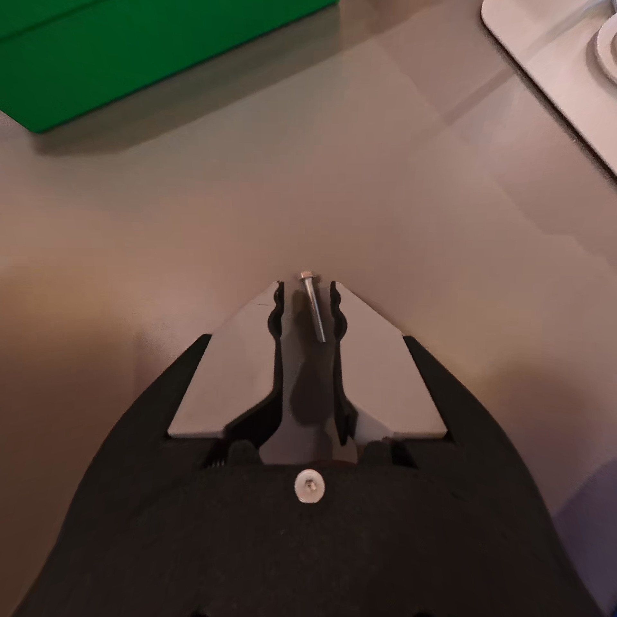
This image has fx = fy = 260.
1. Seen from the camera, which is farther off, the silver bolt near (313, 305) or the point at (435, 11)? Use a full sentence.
Out of the silver bolt near (313, 305) and the point at (435, 11), the one further from the camera is the point at (435, 11).
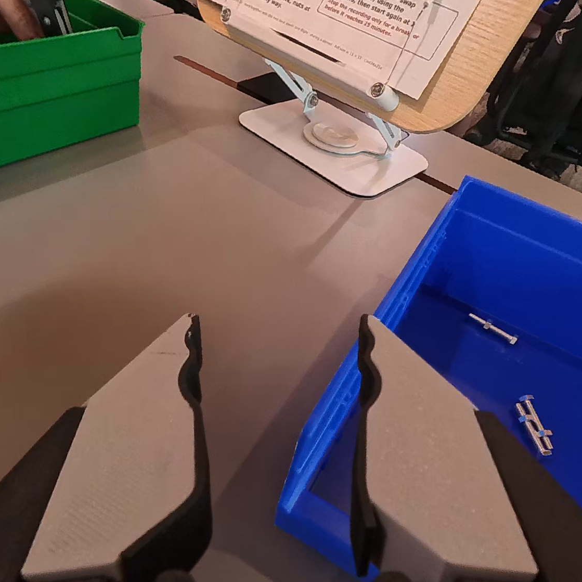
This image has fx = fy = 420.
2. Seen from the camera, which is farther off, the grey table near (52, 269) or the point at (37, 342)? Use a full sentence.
Out of the grey table near (52, 269) and the point at (37, 342), the one further from the camera is the grey table near (52, 269).
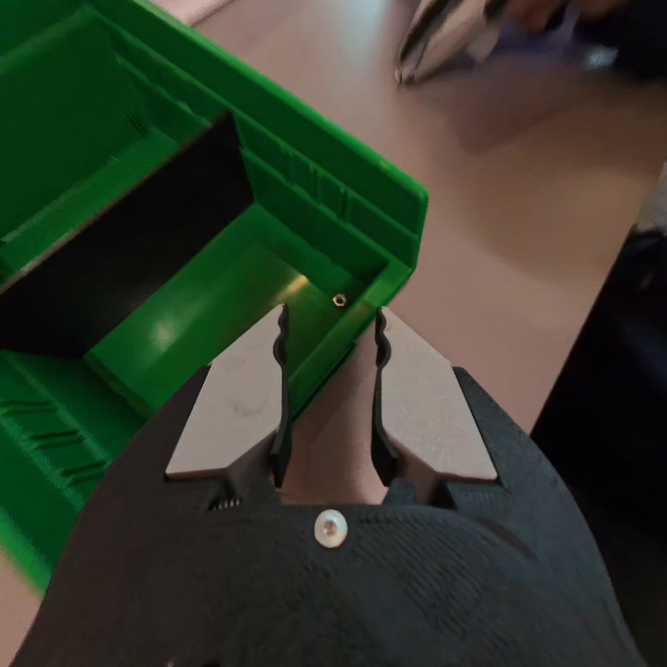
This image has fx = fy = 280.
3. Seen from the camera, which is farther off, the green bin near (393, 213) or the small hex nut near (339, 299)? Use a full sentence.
Out of the green bin near (393, 213) and the small hex nut near (339, 299), the one further from the camera is the small hex nut.
